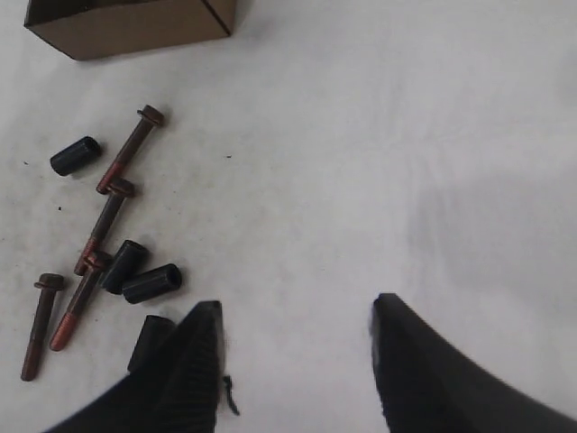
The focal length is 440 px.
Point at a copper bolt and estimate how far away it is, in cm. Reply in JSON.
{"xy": [99, 261], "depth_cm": 30.7}
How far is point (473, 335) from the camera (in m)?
0.234
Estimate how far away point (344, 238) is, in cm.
26.8
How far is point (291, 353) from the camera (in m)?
0.263
